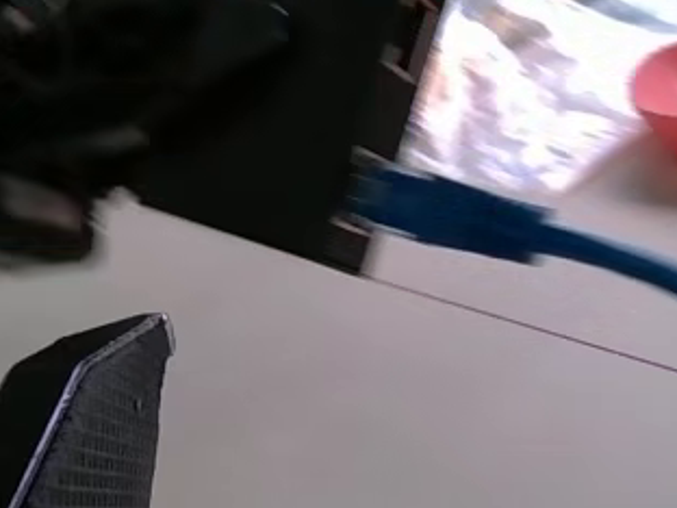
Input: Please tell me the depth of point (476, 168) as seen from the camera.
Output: Its depth is about 50.4 cm.
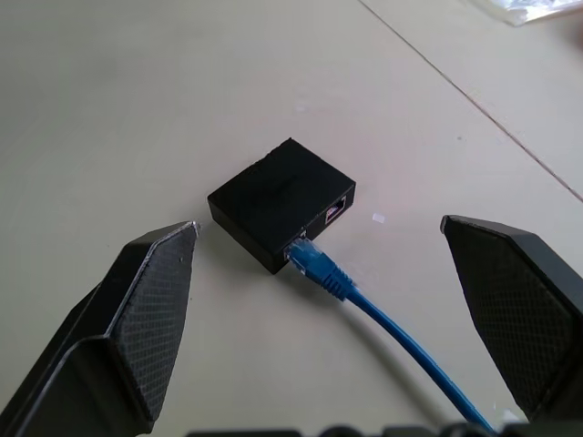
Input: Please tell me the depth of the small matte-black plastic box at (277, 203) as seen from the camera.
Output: Its depth is about 17.2 cm.
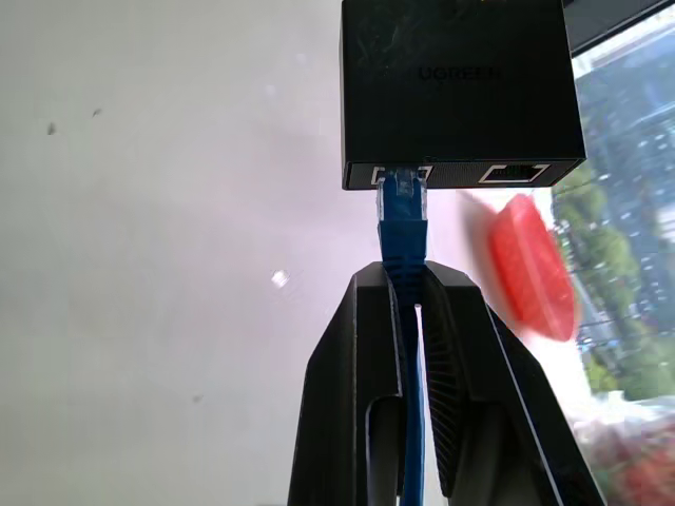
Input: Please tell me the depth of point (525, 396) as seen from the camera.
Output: Its depth is about 6.1 cm.
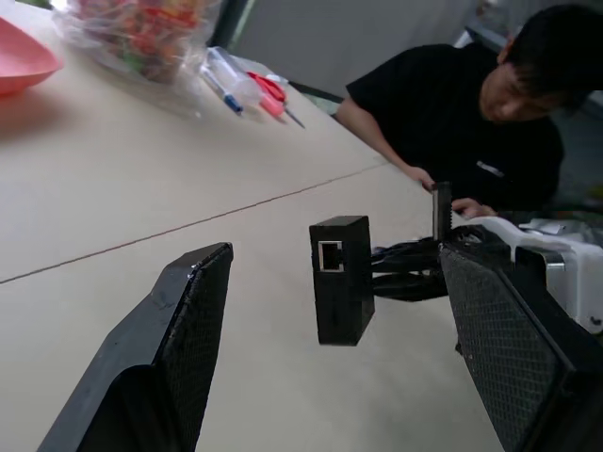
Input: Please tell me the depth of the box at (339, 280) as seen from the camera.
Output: Its depth is about 15.6 cm.
